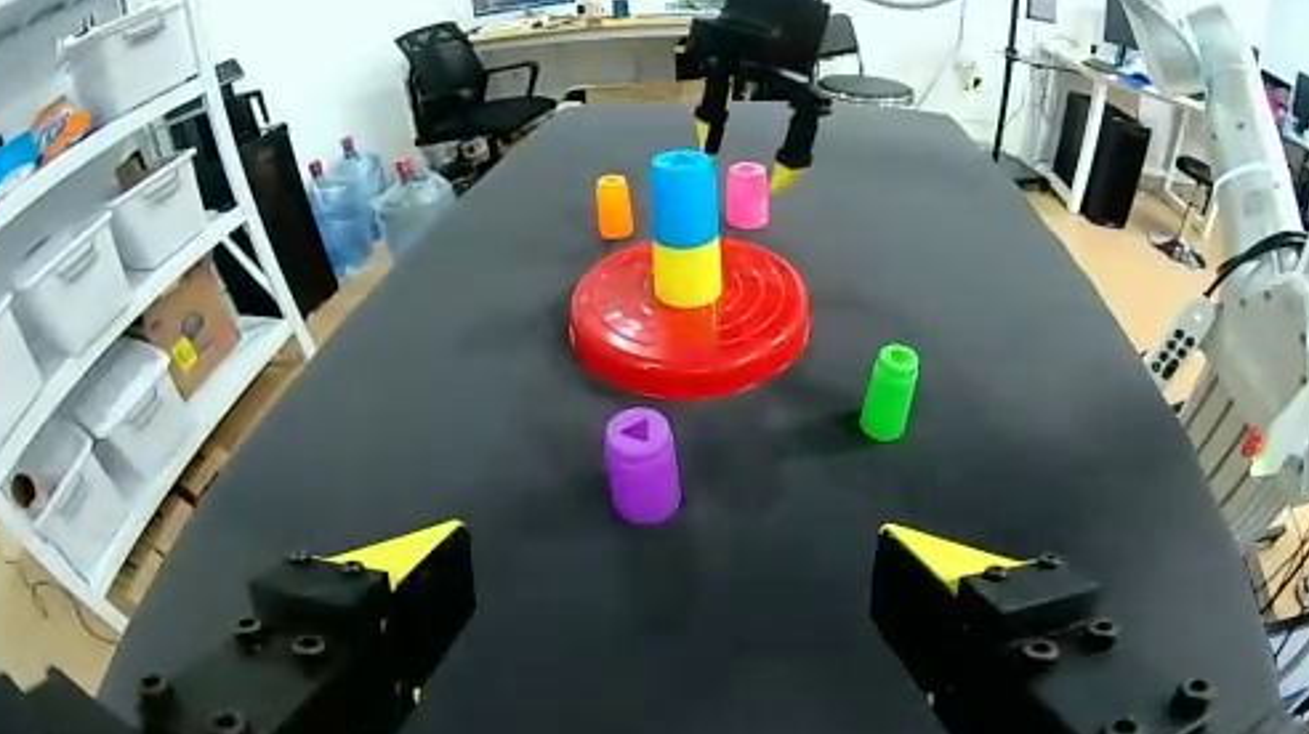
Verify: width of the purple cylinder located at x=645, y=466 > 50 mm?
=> no
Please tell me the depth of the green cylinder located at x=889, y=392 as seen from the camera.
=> 288 mm
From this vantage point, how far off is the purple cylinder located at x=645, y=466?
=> 254 mm
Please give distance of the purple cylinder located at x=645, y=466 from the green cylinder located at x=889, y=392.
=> 139 mm
